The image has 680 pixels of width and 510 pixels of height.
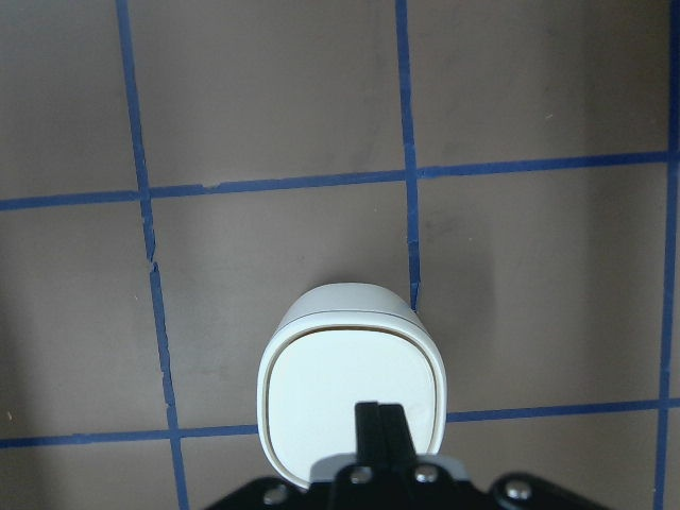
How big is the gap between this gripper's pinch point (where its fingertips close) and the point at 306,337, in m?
0.17

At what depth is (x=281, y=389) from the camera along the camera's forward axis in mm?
333

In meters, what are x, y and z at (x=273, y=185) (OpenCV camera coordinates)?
(-0.066, -0.060, 0.444)

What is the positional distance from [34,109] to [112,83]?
7.5cm

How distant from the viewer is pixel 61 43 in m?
0.42

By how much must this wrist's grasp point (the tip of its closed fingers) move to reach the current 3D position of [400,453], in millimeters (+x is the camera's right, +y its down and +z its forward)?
(3, -9, -35)

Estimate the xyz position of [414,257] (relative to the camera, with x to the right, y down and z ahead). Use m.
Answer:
(0.063, 0.005, 0.454)

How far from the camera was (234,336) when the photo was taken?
0.47m

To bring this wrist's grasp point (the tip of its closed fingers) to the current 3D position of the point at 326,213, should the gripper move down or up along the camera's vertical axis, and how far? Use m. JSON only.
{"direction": "up", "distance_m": 0.095}

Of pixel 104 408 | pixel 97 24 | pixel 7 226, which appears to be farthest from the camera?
pixel 104 408

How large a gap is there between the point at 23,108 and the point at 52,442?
12.71 inches

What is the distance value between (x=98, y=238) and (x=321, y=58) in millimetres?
260

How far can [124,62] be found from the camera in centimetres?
42.5

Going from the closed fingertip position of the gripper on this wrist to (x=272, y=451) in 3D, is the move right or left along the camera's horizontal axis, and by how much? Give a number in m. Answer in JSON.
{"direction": "left", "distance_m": 0.062}

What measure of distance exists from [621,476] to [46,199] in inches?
24.15

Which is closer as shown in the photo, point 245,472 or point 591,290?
point 591,290

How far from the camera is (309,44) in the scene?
0.42 meters

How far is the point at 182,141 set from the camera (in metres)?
0.44

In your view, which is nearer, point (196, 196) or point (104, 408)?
point (196, 196)

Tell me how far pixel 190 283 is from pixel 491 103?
0.32 meters

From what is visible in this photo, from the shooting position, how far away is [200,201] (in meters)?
0.45

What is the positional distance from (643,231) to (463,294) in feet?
0.57

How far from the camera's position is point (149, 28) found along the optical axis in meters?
0.42

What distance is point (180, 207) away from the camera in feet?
1.47

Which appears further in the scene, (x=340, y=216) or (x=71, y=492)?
(x=71, y=492)

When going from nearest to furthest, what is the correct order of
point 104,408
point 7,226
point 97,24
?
point 97,24, point 7,226, point 104,408

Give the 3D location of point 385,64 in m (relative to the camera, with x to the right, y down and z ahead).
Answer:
(0.034, -0.163, 0.425)
